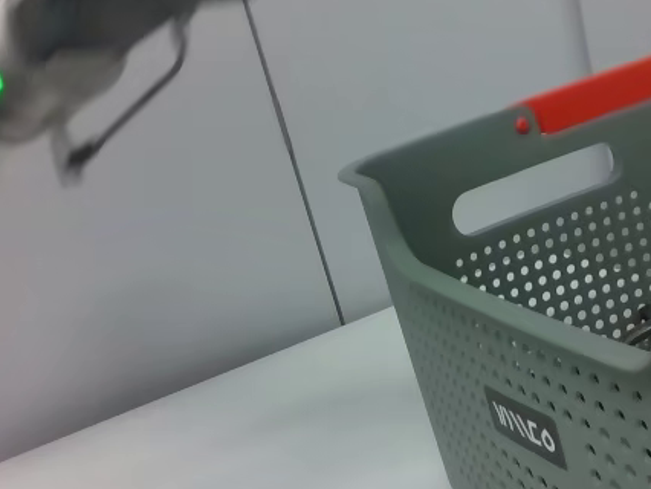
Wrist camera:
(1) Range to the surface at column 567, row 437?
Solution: ~328 mm
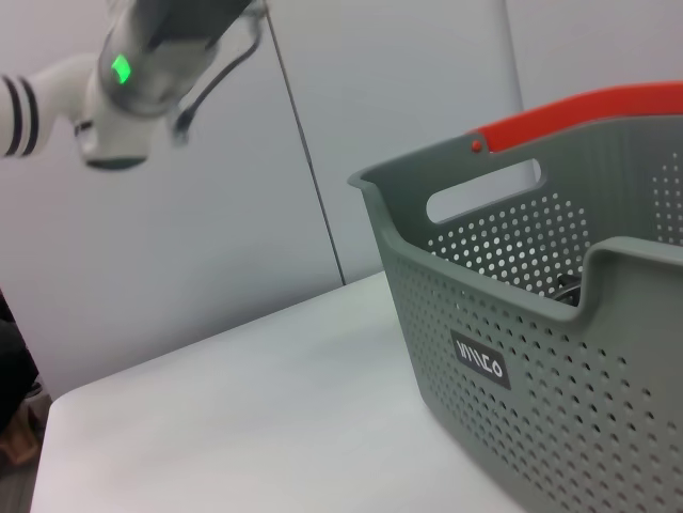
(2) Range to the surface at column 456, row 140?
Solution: ~534 mm
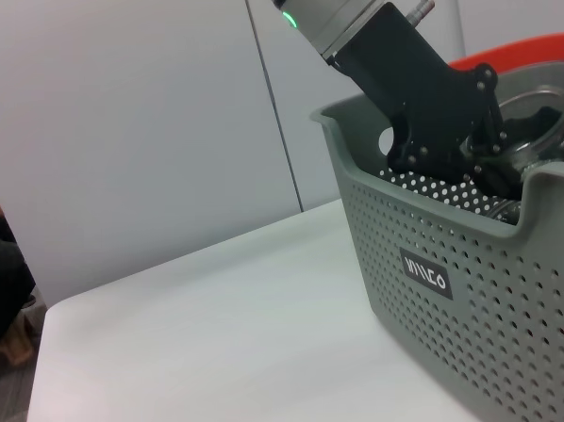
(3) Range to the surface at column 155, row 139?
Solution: ~811 mm
